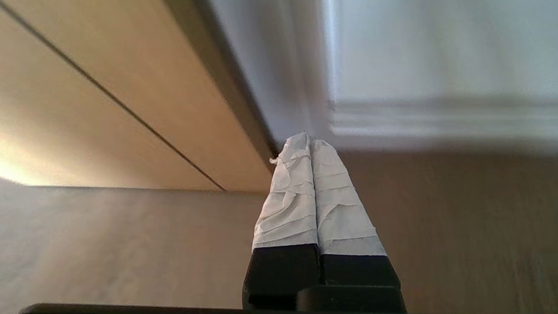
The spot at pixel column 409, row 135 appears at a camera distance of 71.6cm.
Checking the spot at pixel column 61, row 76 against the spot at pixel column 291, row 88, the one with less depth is the spot at pixel column 61, row 76.
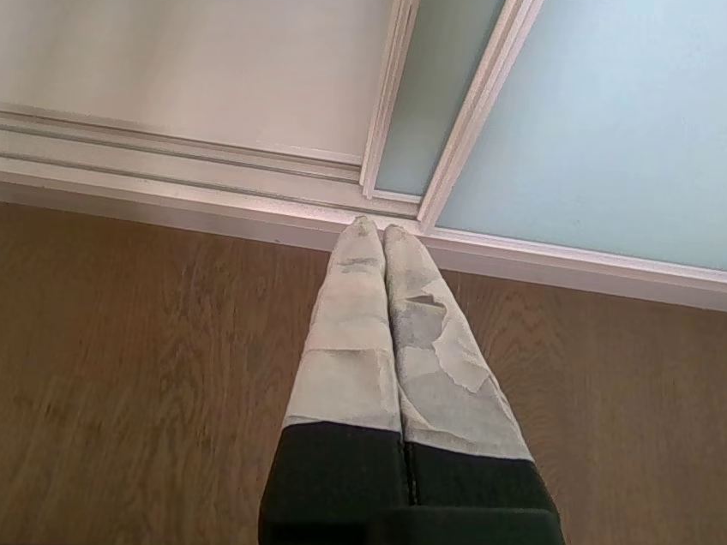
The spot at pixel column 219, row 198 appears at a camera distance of 70.2cm.
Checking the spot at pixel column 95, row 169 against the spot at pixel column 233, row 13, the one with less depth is the spot at pixel column 95, row 169.
